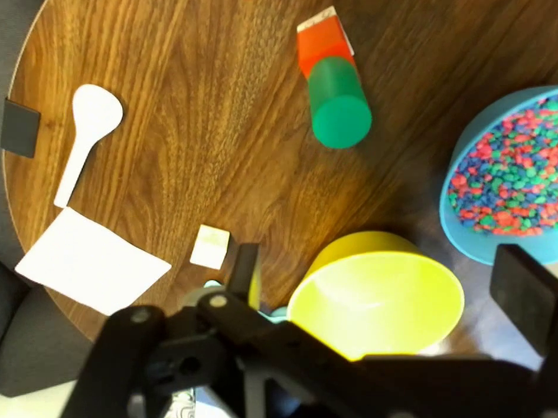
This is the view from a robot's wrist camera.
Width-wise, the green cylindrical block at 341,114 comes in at 0.027 m.
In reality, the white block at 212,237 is 0.032 m wide.
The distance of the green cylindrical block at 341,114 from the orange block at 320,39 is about 0.086 m.
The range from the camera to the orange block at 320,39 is 0.264 m.
